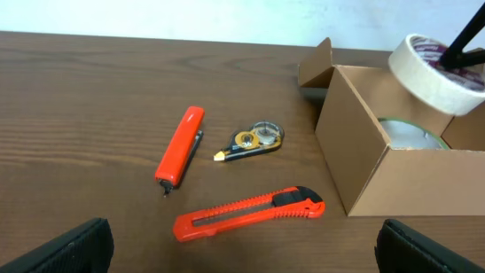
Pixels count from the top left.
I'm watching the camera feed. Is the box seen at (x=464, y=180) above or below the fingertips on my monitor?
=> above
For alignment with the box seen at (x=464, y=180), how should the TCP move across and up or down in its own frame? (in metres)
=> right by 0.198 m and down by 0.077 m
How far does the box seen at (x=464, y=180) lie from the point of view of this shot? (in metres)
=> about 0.255 m
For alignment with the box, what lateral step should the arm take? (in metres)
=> right by 0.198 m
